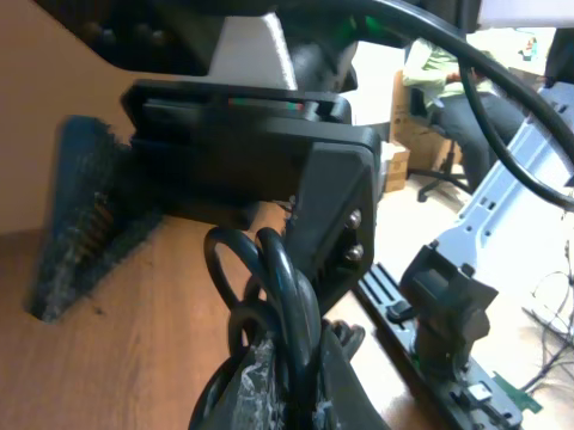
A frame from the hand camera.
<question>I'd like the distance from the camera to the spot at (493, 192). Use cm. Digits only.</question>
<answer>36.2</answer>
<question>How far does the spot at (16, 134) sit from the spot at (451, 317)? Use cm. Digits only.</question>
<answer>78.3</answer>
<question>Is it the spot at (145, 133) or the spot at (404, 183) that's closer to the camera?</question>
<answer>spot at (145, 133)</answer>
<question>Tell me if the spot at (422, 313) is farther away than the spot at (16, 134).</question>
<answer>No.</answer>
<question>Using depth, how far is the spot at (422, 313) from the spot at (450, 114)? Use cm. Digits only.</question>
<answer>200.8</answer>
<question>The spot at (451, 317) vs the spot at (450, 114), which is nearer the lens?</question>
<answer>spot at (451, 317)</answer>
